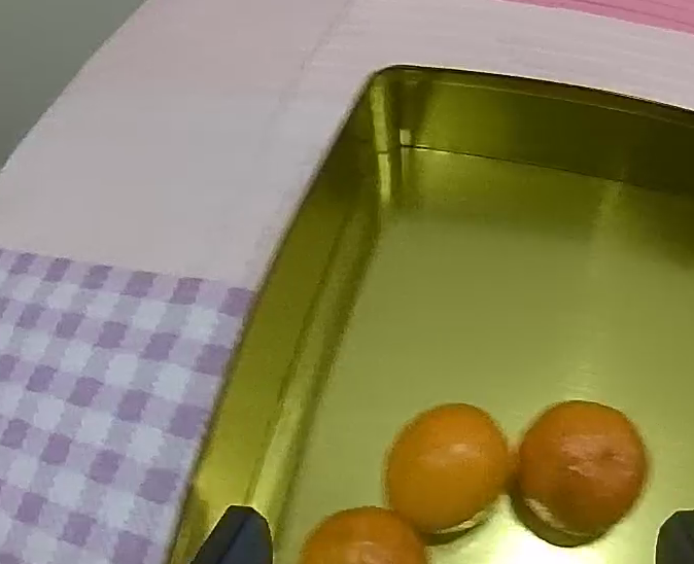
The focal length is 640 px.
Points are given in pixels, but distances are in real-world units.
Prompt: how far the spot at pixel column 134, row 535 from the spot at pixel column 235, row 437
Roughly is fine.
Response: I'd say 6 centimeters.

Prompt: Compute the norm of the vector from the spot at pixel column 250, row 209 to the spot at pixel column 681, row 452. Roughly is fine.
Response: Estimated: 20 centimeters.

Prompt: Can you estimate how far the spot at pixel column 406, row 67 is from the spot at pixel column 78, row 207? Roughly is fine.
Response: I get 18 centimeters.

